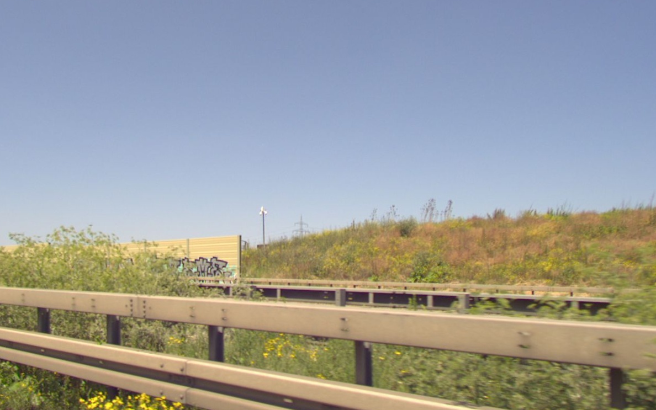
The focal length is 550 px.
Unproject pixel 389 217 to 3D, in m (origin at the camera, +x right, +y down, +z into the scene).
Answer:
(4.17, 0.93, 39.53)

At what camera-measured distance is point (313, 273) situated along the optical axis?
113 feet

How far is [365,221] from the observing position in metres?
41.0

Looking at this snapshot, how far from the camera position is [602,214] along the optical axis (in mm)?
32722

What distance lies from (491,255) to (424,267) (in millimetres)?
3691

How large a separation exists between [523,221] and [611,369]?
33.9 metres

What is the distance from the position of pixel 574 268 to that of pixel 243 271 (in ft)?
79.5

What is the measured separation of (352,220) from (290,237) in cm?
492

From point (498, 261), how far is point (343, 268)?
8908 millimetres

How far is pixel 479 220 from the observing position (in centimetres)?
3628

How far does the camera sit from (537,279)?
2766cm

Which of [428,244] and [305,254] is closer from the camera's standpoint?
[428,244]

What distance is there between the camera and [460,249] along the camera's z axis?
32.6 metres

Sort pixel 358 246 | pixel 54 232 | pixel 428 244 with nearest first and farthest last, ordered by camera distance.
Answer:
pixel 54 232
pixel 428 244
pixel 358 246

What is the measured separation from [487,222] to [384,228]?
6.61 metres

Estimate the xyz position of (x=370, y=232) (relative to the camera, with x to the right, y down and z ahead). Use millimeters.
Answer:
(2871, 1845, 38803)

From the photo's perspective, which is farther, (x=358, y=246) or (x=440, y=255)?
(x=358, y=246)

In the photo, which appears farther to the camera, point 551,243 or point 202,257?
point 202,257

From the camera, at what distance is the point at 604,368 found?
8.99 feet

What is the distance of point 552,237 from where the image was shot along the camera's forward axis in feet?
104

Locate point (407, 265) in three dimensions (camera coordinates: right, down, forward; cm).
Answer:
(443, 338, 3226)

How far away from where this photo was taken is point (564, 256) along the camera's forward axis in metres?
29.2

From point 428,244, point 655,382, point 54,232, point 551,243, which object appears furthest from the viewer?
point 428,244
